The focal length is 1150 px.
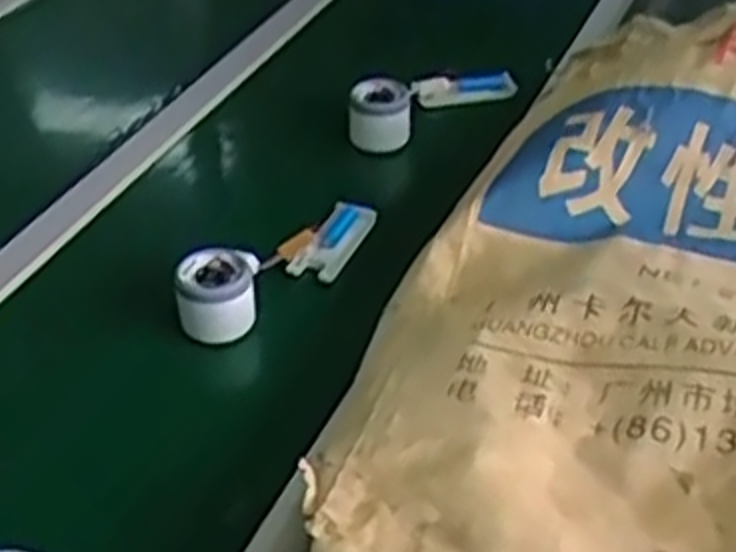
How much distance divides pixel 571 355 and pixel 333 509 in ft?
0.61

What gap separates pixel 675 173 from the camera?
872 millimetres

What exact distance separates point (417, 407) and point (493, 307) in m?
0.10

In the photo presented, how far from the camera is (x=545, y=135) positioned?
2.920 ft

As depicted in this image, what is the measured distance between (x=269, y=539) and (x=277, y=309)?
0.25m

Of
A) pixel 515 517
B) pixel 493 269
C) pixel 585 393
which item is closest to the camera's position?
pixel 515 517

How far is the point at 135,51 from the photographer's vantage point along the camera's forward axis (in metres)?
1.89

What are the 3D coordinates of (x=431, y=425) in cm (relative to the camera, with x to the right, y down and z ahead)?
(3.7, 8.8, 68.1)

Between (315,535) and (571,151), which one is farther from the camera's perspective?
(571,151)

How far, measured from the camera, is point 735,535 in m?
0.62

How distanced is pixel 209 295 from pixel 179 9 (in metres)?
1.03

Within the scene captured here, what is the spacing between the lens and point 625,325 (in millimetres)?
728

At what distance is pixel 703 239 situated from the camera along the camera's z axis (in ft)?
2.76

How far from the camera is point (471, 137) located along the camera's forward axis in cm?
116.7

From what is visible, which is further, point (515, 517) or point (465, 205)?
point (465, 205)

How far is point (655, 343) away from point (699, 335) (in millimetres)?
28

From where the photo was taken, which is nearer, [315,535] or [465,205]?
[315,535]

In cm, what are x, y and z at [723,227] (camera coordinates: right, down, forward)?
(26.5, -3.7, 85.4)

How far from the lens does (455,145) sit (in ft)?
3.81

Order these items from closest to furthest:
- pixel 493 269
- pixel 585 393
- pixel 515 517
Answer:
pixel 515 517 < pixel 585 393 < pixel 493 269

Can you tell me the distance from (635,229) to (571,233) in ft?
0.17

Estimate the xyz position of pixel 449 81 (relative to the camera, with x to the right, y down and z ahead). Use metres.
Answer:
(0.081, -0.194, 1.142)

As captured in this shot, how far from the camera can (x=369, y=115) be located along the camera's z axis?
1.08m
